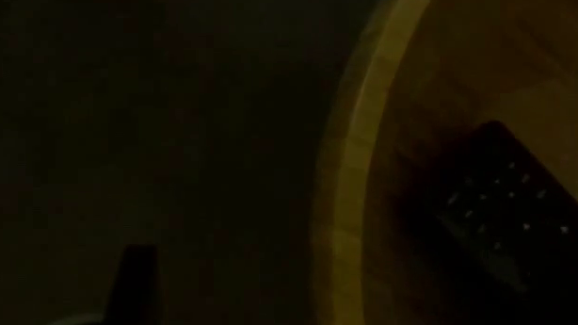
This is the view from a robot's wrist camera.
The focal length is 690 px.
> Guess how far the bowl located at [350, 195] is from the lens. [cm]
About 18.7 centimetres.
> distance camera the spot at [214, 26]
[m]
About 0.321 metres.
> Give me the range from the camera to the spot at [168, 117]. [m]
About 0.301 metres.
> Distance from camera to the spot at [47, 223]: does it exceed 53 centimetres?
No.
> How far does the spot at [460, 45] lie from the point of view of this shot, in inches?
About 10.7 inches.
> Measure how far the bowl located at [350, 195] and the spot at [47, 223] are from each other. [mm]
About 145 millimetres.
